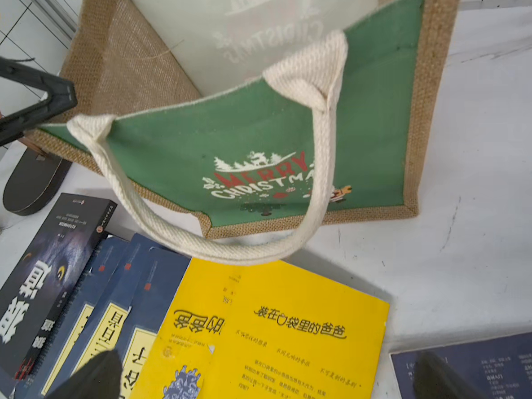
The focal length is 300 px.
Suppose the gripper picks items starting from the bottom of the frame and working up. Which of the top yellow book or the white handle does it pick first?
the top yellow book
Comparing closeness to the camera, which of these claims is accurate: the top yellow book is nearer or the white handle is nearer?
the white handle is nearer
